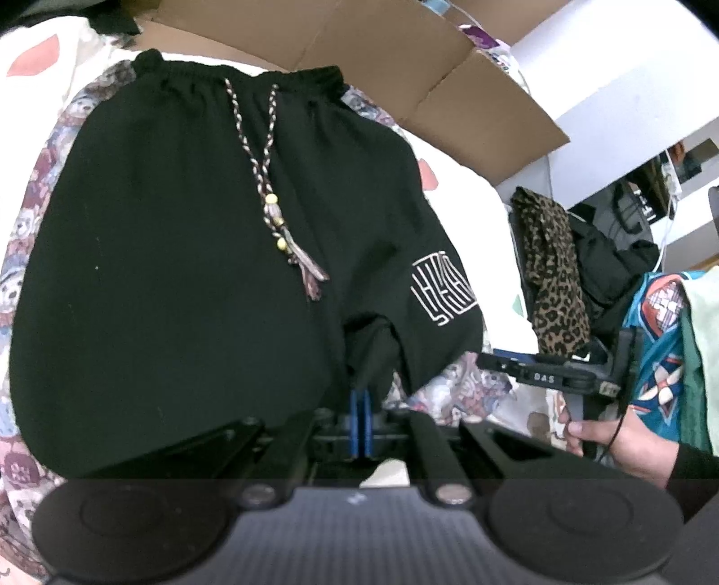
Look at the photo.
<question>Which sits further from the lens, the cardboard box located at (x=405, y=68) or the point at (x=587, y=165)?</question>
<answer>the point at (x=587, y=165)</answer>
<question>the camera and the point at (x=340, y=158) more than 160 mm apart? Return a boolean.</question>
<answer>true</answer>
<question>From where the camera stands, is the point at (x=146, y=282) or the point at (x=492, y=366) closer?</question>
<answer>the point at (x=146, y=282)</answer>
<question>By how much does the camera's distance to the point at (x=533, y=101) exceed its distance to the point at (x=152, y=439)? Roughly is fine.</question>
<answer>roughly 242 mm</answer>
<question>The point at (x=459, y=470) — depth? Roughly is fine.</question>
<answer>roughly 68 mm</answer>
<question>I'd like to know the distance between the cardboard box located at (x=405, y=68) and the point at (x=492, y=366). Roughly is fine.</question>
<answer>roughly 470 mm</answer>
